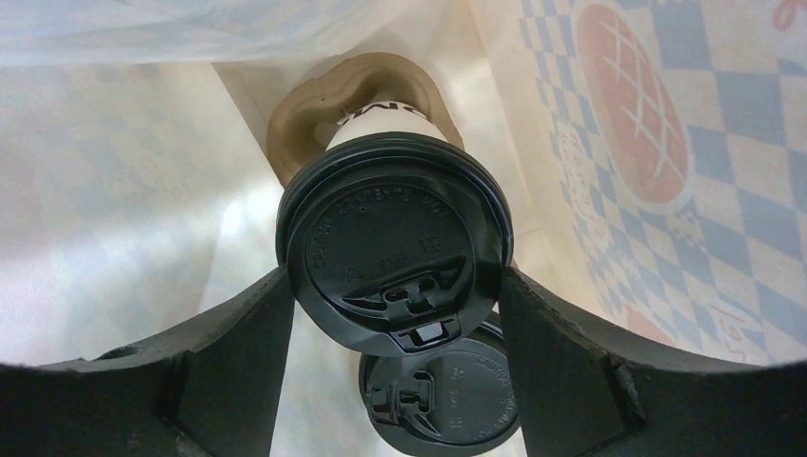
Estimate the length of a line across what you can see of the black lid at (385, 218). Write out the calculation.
True span ≈ 8.2 cm
Edge pixels: (348, 141), (446, 343)
Apparent span = √((446 − 348)² + (343 − 141)²) = 225 px
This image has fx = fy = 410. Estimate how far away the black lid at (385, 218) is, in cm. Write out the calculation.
Depth = focal length × true span ÷ apparent span = 410 × 8.2 ÷ 225 = 14.9 cm
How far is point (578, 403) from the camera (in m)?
0.081
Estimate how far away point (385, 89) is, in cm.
25.6
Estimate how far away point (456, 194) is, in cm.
13.5
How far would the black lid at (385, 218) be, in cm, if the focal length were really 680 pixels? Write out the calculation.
Depth = focal length × true span ÷ apparent span = 680 × 8.2 ÷ 225 = 24.8 cm
